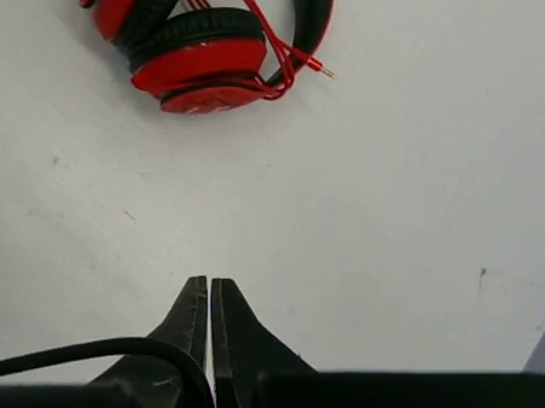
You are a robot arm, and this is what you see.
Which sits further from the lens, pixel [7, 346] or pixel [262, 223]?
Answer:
pixel [262, 223]
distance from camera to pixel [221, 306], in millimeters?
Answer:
121 millimeters
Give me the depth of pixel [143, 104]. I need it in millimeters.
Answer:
383 millimeters
